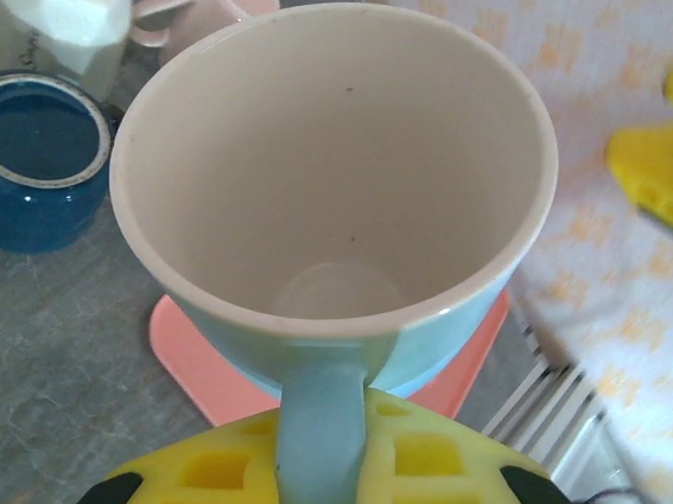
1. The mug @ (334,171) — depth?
approximately 13.8 cm
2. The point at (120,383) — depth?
approximately 31.0 cm
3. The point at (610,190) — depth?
approximately 57.1 cm
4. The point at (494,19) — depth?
approximately 60.0 cm
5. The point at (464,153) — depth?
approximately 11.4 cm
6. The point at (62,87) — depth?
approximately 25.9 cm
